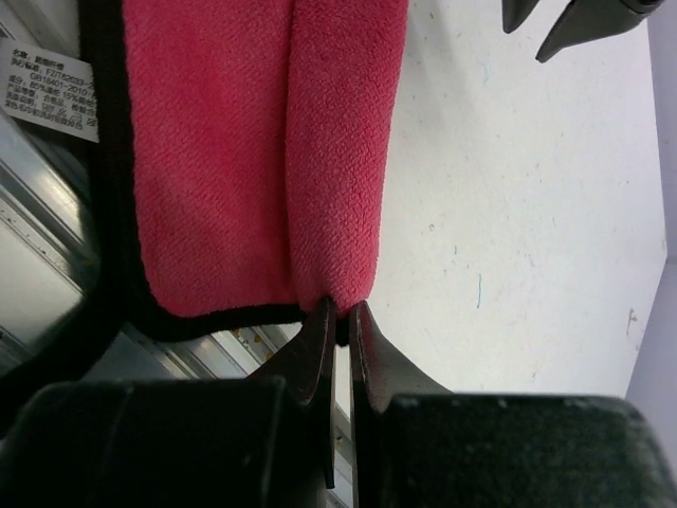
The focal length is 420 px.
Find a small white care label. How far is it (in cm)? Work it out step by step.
Pixel: (46, 85)
Edges: (38, 124), (60, 54)
Span in pixels = √((60 - 38)² + (124 - 54)²) = 73 px
Actual span ≈ 2.2 cm
Depth = focal length × actual span / span in pixels = 420 × 2.2 / 73 = 12.7 cm
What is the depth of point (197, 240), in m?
0.144
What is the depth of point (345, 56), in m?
0.139
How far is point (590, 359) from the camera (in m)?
0.490
